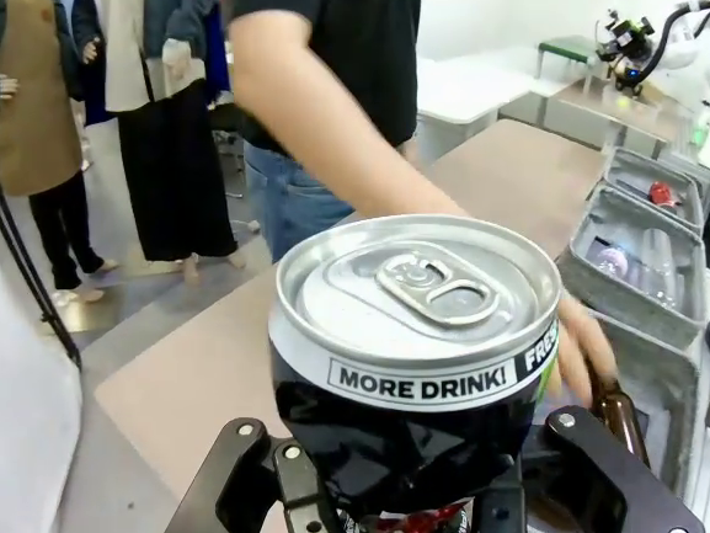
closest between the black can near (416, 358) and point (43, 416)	the black can near (416, 358)
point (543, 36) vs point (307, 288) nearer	point (307, 288)
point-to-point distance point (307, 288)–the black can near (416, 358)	3cm
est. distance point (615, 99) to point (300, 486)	220cm
